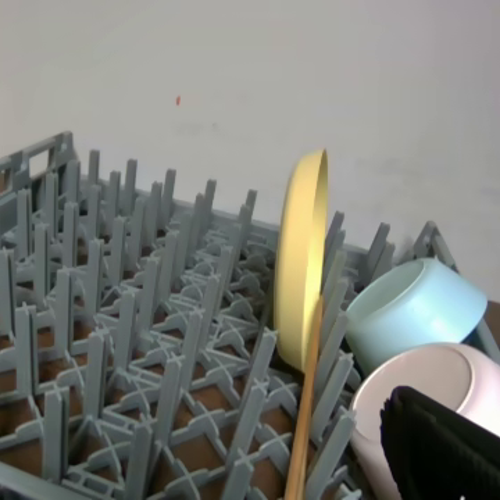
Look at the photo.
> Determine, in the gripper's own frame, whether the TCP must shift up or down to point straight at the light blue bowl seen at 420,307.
down
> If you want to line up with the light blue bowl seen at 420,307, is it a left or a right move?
right
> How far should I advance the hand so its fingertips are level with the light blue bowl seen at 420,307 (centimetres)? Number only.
21.5
